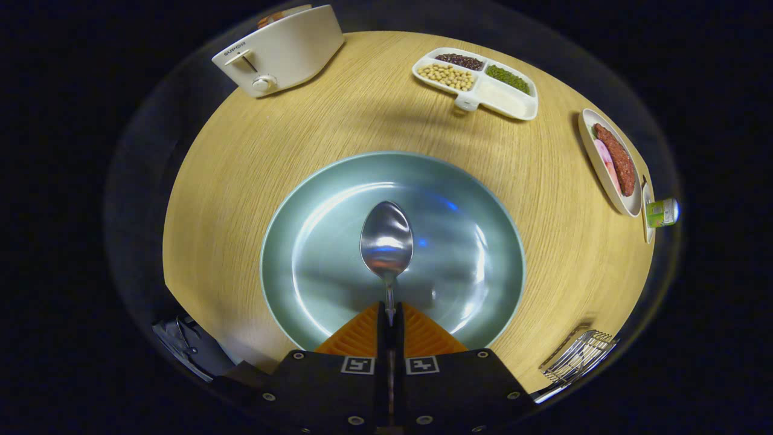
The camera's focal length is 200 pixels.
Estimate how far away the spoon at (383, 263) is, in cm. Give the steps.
True size ≈ 3.2 cm
Endpoints: (365, 263), (408, 263)
Size in the image = 408 - 365 = 43 px
Distance from the camera = focal length · true size / size in the image = 200 · 3.2 / 43 = 14.9 cm
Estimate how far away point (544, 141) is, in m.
0.167
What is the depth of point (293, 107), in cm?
18.8
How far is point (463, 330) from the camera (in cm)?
14.2
